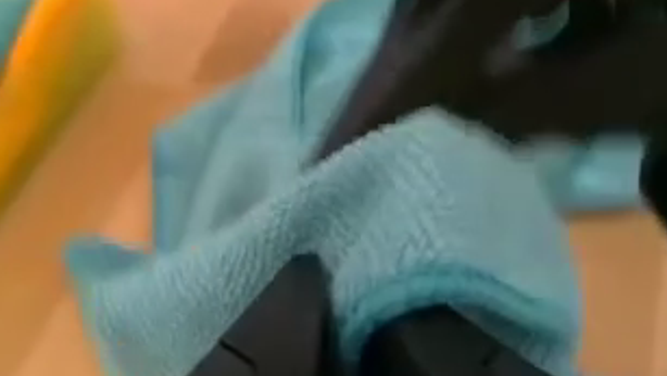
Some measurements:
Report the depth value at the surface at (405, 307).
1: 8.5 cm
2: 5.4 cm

1: 8.5 cm

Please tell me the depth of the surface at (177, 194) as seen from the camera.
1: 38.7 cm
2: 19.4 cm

1: 38.7 cm

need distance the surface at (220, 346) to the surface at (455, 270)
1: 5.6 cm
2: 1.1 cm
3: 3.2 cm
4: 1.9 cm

3: 3.2 cm

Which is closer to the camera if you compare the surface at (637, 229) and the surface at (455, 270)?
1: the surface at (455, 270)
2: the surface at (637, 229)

1: the surface at (455, 270)

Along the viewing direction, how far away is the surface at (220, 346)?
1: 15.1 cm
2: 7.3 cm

2: 7.3 cm

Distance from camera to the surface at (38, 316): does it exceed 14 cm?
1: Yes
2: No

1: Yes

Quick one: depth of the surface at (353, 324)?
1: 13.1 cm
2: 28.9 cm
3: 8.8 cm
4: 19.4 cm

3: 8.8 cm

